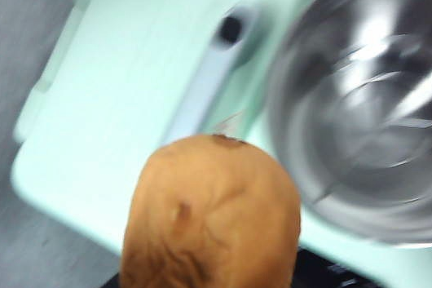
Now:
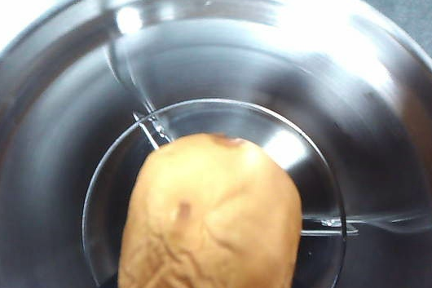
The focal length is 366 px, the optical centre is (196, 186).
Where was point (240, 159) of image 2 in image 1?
moved
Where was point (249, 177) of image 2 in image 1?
moved
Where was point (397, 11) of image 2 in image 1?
out of view
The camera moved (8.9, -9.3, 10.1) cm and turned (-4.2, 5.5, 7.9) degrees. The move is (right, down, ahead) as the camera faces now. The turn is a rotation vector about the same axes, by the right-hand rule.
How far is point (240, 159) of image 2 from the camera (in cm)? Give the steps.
Same point in image 1: it moved, so can't triangulate
Depth by eye: about 8.6 cm
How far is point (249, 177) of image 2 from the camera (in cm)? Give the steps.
Same point in image 1: it moved, so can't triangulate
Depth by eye: about 8.6 cm
